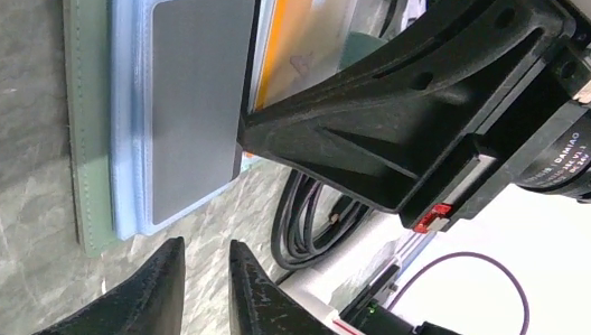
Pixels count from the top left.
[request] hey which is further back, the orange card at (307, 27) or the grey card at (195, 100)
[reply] The orange card
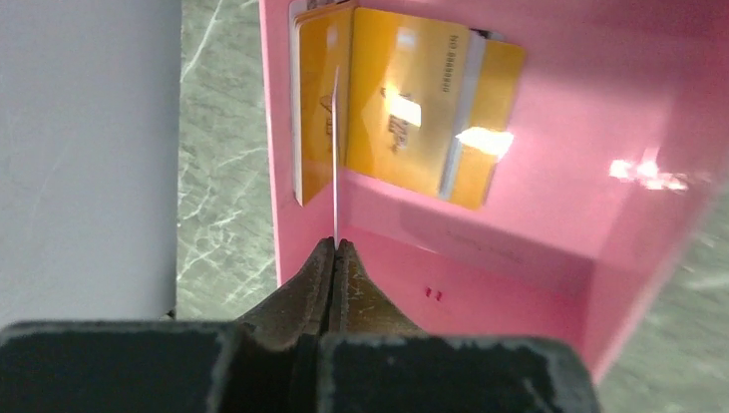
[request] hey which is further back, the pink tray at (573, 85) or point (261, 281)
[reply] Point (261, 281)
